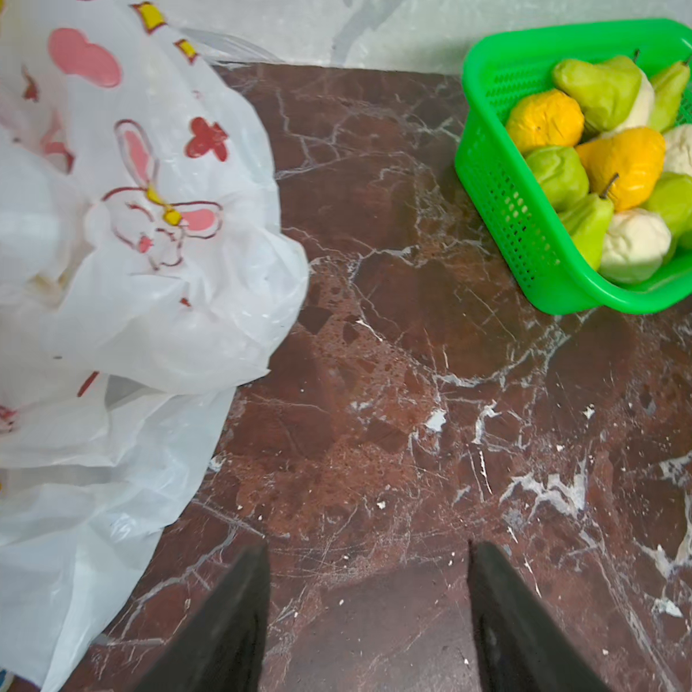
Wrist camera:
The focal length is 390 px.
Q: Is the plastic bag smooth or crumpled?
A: The plastic bag is crumpled.
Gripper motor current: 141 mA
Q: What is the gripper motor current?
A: 141 mA
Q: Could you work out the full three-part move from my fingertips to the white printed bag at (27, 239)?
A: Left 131 mm, up 55 mm, forward 87 mm
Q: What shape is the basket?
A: rectangular with rounded corners
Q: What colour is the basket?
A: bright green
